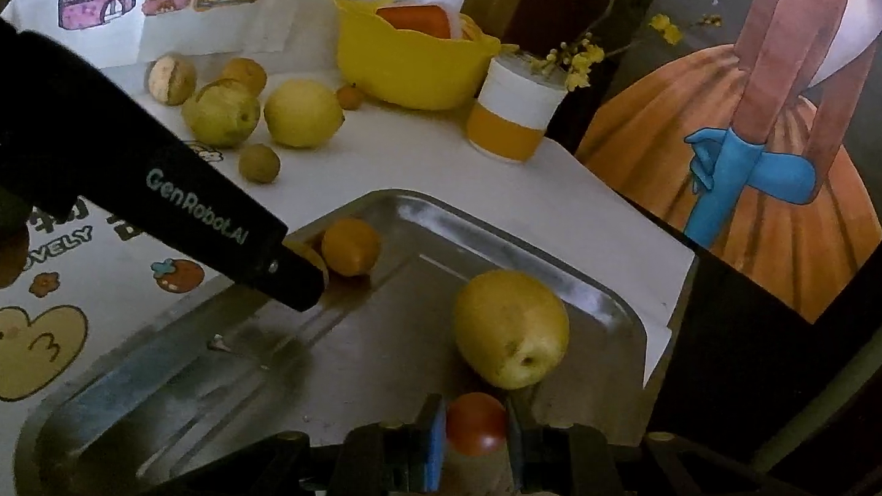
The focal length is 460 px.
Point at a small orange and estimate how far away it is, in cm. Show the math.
Position in the image: (349, 245)
Edges: (336, 272), (364, 221)
Span in pixels = √((364 - 336)² + (272 - 221)²) = 58 px
Actual span ≈ 3.2 cm
Distance from the camera = focal length × actual span / span in pixels = 460 × 3.2 / 58 = 25.4 cm
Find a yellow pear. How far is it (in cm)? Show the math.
Position in the image: (509, 323)
Edges: (467, 284), (552, 370)
Span in pixels = √((552 - 467)² + (370 - 284)²) = 121 px
Actual span ≈ 5.4 cm
Distance from the camera = focal length × actual span / span in pixels = 460 × 5.4 / 121 = 20.5 cm
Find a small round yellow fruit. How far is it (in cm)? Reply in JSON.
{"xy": [304, 115], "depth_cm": 30.6}
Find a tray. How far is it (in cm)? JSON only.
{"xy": [164, 403], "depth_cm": 14.6}
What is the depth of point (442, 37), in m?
0.407
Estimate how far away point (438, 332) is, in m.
0.236
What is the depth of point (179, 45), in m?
0.312
